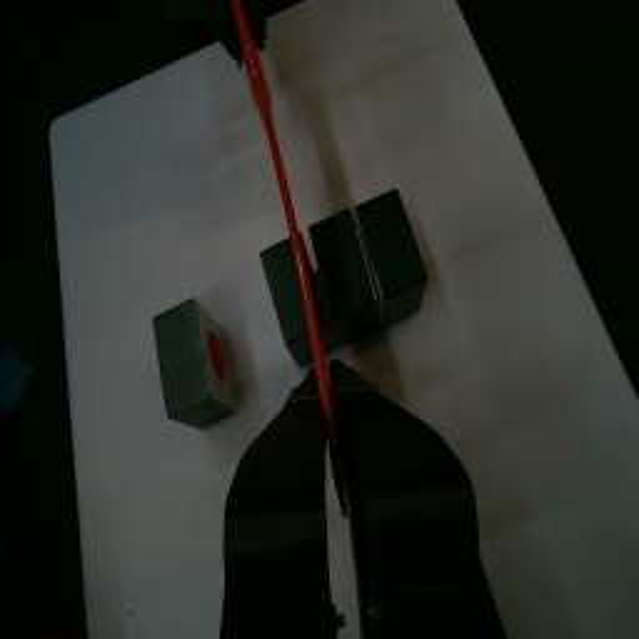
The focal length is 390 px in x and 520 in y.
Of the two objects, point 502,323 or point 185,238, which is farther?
point 185,238

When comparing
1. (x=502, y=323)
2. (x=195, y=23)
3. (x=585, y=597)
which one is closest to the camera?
(x=585, y=597)

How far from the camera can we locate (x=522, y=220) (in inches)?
7.40

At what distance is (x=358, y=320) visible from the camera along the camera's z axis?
15.6cm

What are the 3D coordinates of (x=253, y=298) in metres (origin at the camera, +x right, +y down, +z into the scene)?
(-0.035, -0.009, 0.199)

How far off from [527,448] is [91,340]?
0.220 m

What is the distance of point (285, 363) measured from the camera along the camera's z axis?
187 mm

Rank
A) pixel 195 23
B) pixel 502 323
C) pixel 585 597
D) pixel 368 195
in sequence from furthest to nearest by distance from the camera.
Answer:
pixel 195 23 → pixel 368 195 → pixel 502 323 → pixel 585 597

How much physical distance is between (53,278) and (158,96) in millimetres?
107

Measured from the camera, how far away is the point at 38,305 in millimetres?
220

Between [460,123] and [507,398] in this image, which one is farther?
[460,123]

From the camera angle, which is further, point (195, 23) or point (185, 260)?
point (195, 23)

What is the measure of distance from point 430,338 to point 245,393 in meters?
0.090

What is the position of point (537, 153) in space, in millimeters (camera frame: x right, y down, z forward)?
(112, -65, 197)

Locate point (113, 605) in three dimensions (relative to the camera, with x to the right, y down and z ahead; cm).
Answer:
(-9.3, 9.6, 17.1)

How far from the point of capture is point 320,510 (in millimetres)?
74

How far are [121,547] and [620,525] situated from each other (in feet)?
0.700

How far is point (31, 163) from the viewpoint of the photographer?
251 mm

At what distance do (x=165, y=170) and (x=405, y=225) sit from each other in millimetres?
154

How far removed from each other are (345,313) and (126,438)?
12.4 centimetres

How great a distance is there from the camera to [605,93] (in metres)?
0.199

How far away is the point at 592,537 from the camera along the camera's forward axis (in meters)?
0.150

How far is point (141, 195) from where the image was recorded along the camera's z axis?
229 mm
